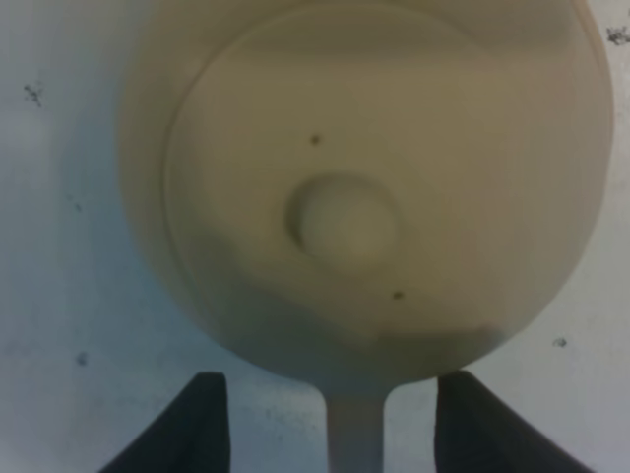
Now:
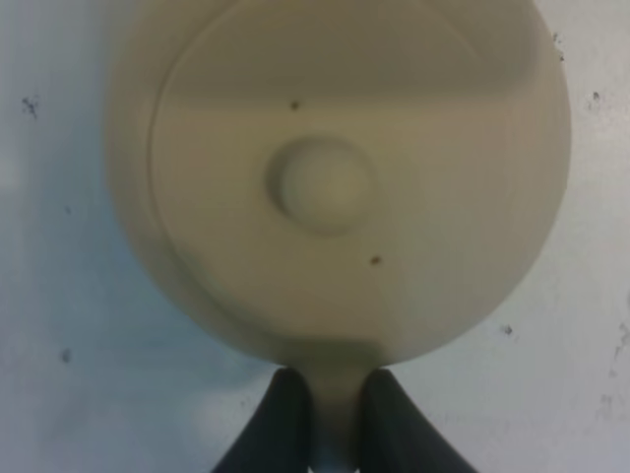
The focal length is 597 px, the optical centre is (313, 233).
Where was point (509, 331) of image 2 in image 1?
[563, 343]
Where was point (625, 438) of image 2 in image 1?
out of view
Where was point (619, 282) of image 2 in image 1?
out of view
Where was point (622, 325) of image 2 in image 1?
out of view
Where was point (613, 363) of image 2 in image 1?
out of view
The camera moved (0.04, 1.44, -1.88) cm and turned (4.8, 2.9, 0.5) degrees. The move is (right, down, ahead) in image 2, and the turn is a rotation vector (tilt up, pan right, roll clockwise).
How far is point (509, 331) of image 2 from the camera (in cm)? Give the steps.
In image 1: (563, 343)
Lens distortion: small
Corrected for the turn = (563, 343) rotated by (-4.8, -2.9, -0.5) degrees = (534, 391)
Parallax in y = 391 − 331 = 60 px
Pixels from centre = 391 − 233 = 158 px
Depth = (focal length × move down − pixels from centre × move ahead) / parallax = (597 × 1.44 − 158 × (-1.88)) / 60 = (859.68 − (-297.04)) / 60 = 1156.72 / 60 = 19.3 cm
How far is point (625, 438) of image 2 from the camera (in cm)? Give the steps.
In image 1: out of view, so can't triangulate
Estimated depth ≈ 19.5 cm
